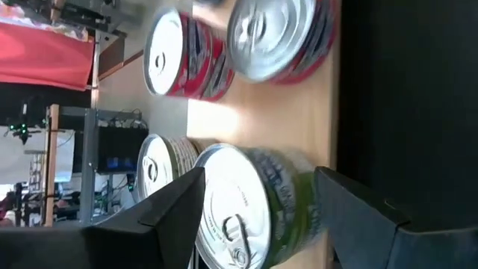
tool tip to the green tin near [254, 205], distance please 1.2 in, roughly.
